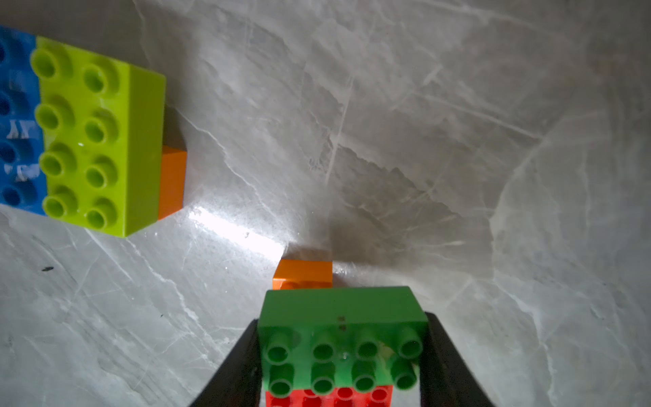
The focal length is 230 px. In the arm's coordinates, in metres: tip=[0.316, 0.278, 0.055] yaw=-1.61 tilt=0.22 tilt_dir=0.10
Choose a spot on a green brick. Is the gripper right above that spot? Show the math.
Green brick: at (340, 336)
Spot straight below the gripper: (325, 332)
Offset right in the image: about 0.006 m
Offset up in the image: about 0.007 m
Image right, in the arm's axes = (cos(yaw), sin(yaw)) = (cos(-1.61), sin(-1.61)) = (-0.039, -0.999)
Image up, in the arm's axes = (-sin(yaw), cos(yaw)) = (0.999, -0.039)
Move = offset right * image right + offset up * image up = 0.006 * (-0.039, -0.999) + 0.007 * (0.999, -0.039) = (0.007, -0.006) m
Target = tip + move = (0.316, 0.278) + (0.007, -0.006) = (0.323, 0.272) m
Length of the move = sqrt(0.007^2 + (-0.006)^2) = 0.009 m
Lined up (within 0.02 m)? 0.009 < 0.02, so yes
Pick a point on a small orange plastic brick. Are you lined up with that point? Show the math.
Small orange plastic brick: at (297, 273)
Spot straight below the gripper: (325, 332)
Offset right in the image: about -0.016 m
Offset up in the image: about 0.007 m
Image right, in the arm's axes = (cos(yaw), sin(yaw)) = (cos(-1.61), sin(-1.61)) = (-0.039, -0.999)
Image up, in the arm's axes = (-sin(yaw), cos(yaw)) = (0.999, -0.039)
Move = offset right * image right + offset up * image up = -0.016 * (-0.039, -0.999) + 0.007 * (0.999, -0.039) = (0.008, 0.016) m
Target = tip + move = (0.316, 0.278) + (0.008, 0.016) = (0.324, 0.294) m
Length of the move = sqrt(0.008^2 + 0.016^2) = 0.018 m
Lined up (within 0.02 m)? 0.018 < 0.02, so yes
